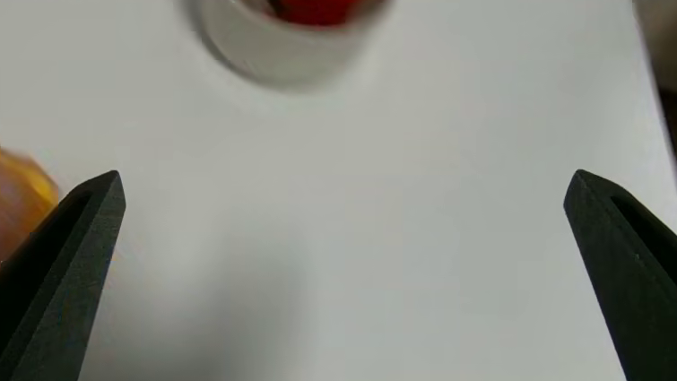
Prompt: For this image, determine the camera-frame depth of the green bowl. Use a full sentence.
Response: I can't tell, because I don't see any green bowl.

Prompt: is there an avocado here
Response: No.

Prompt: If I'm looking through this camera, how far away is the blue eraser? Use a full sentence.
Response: This image doesn't seem to have a blue eraser in it.

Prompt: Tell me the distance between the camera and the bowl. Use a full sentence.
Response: Along the camera's viewing axis, the bowl is 33.2 cm out.

